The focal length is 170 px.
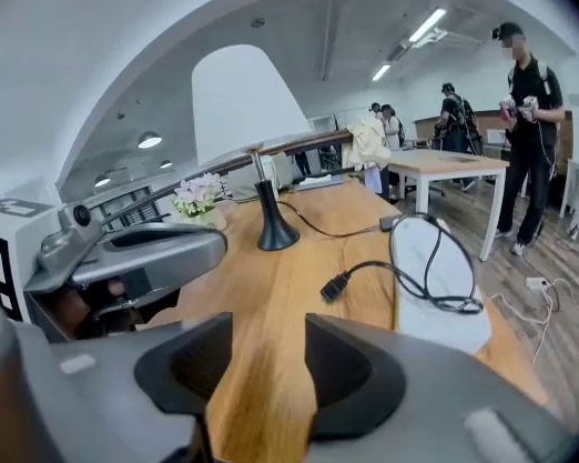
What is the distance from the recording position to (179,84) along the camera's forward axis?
2.26 m

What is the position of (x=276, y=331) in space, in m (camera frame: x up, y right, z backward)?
(-0.113, -0.012, -0.173)

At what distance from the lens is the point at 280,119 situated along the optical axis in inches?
7.85

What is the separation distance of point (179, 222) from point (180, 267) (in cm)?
43.4

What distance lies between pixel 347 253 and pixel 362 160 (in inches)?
30.84

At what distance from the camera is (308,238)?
350mm

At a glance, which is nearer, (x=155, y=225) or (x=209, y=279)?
(x=155, y=225)

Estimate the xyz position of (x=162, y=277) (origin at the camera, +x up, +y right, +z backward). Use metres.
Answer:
(-0.028, -0.077, -0.084)

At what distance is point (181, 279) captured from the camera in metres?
0.09

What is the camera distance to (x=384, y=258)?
241 millimetres

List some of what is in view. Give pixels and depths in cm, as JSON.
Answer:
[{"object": "plug", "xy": [334, 289], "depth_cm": 19.7}]

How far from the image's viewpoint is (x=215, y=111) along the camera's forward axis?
7.38 inches

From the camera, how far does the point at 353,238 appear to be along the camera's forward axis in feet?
1.02

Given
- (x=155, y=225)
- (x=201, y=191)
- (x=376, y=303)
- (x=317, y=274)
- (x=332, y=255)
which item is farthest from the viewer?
(x=201, y=191)

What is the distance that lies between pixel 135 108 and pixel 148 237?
4461 mm

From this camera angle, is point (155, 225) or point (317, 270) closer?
point (155, 225)

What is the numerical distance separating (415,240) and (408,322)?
12.4 cm

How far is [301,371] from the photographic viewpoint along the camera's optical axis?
0.420ft
